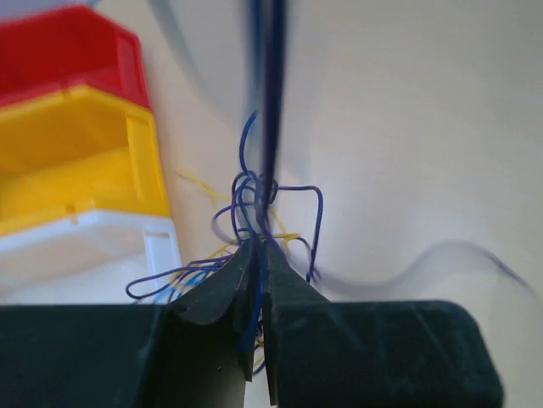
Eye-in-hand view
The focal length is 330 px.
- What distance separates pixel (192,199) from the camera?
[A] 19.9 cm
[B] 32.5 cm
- B
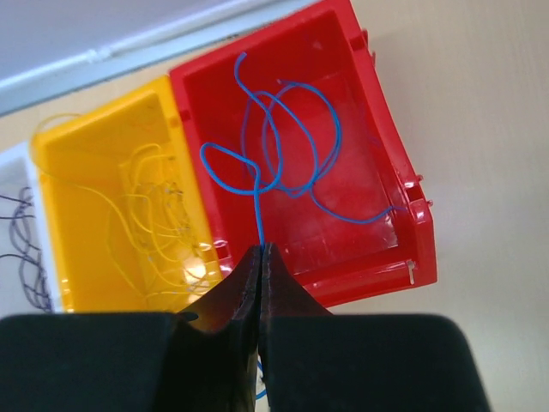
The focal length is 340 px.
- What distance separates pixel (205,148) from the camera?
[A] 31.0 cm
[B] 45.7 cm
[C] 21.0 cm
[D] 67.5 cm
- C
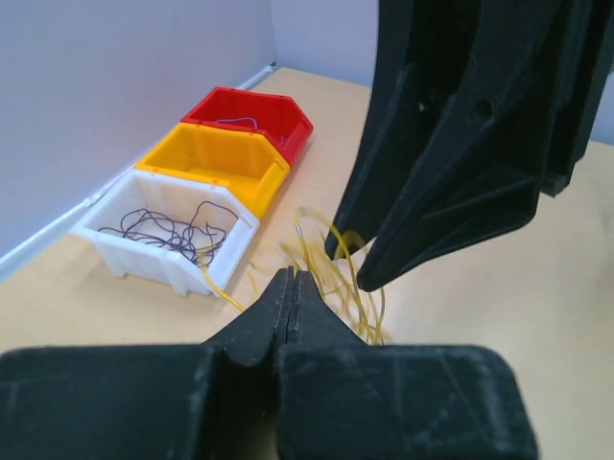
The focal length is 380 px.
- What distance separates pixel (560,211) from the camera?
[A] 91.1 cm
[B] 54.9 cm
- B
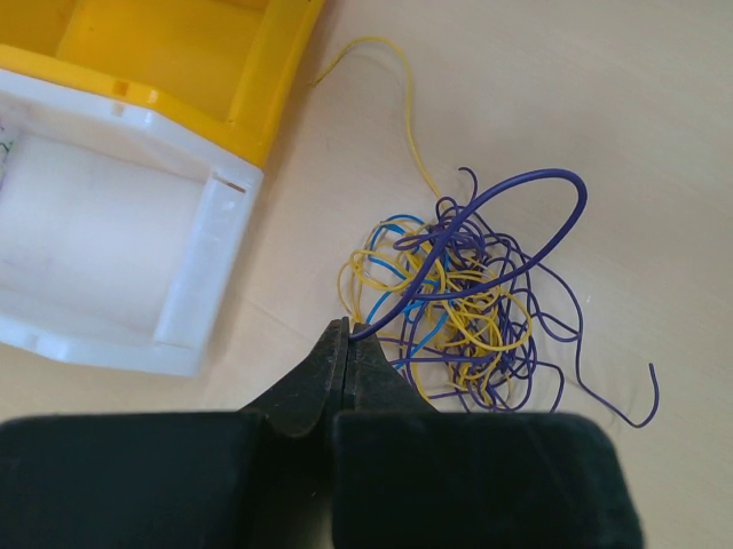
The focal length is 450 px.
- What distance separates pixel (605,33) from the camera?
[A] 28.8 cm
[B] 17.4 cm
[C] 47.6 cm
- A
